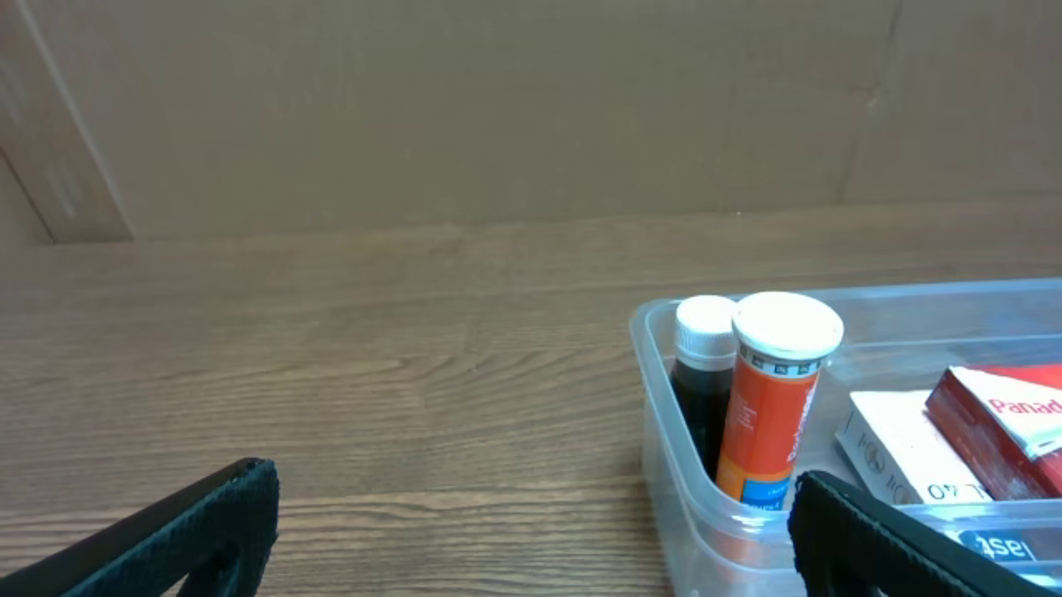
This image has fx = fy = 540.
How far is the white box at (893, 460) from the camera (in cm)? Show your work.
Real size ≈ 4.3 cm
Opposite edges: (861, 478), (941, 434)
Size in pixels = √((941 - 861)² + (478 - 434)²) = 91 px
Depth = focal length × real size / size in pixels = 540 × 4.3 / 91 = 25.5 cm
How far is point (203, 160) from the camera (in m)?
0.555
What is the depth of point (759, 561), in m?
0.169
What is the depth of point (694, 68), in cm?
52.7
